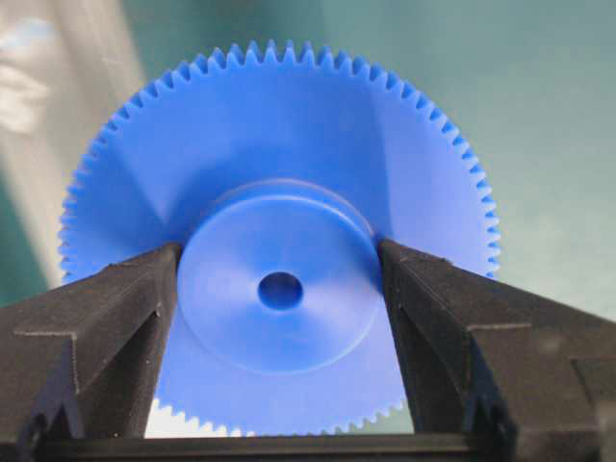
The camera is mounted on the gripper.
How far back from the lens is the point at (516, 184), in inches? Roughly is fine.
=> 11 inches
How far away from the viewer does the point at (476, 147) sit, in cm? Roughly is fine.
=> 28 centimeters
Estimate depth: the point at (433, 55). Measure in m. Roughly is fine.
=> 0.26 meters
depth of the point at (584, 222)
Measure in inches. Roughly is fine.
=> 11 inches
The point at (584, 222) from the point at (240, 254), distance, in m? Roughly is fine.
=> 0.20 meters
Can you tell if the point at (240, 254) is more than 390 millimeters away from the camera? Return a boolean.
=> false
